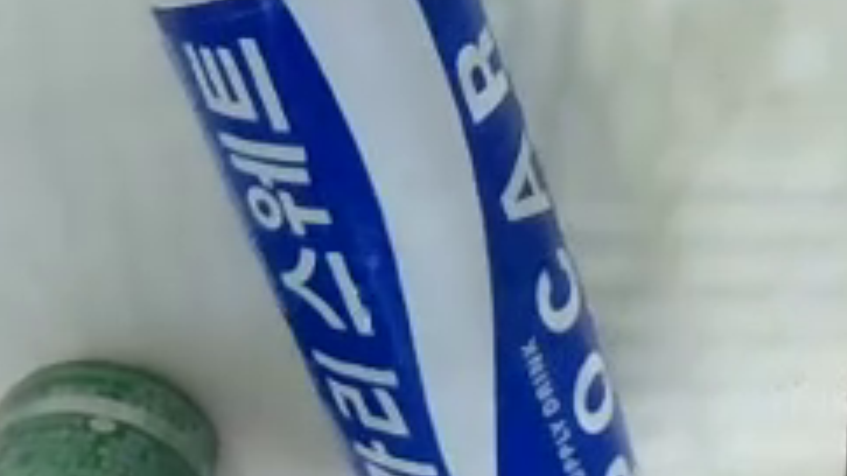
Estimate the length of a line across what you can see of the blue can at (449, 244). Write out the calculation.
Actual size ≈ 4.8 cm
Edges: (284, 314), (552, 202)
Apparent size = √((552 - 284)² + (314 - 202)²) = 290 px
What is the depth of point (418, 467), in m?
0.210
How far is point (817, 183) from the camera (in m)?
0.250
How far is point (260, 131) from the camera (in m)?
0.193
